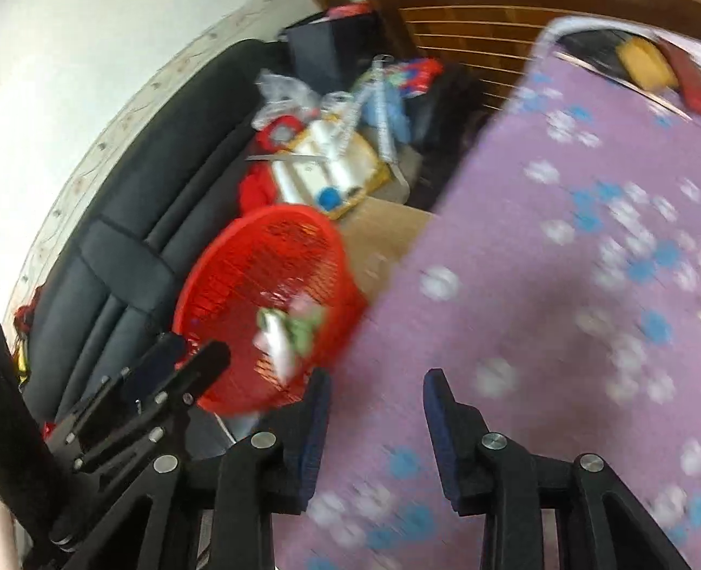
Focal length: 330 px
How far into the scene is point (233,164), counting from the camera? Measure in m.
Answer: The depth is 1.000m.
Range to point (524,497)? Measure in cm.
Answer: Depth: 5.3cm.
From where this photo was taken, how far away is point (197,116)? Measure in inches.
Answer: 35.8in or so.
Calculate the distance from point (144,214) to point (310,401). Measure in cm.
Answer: ~106.9cm
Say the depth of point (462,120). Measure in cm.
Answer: About 84.9cm from the camera.
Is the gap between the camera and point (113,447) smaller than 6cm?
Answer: no
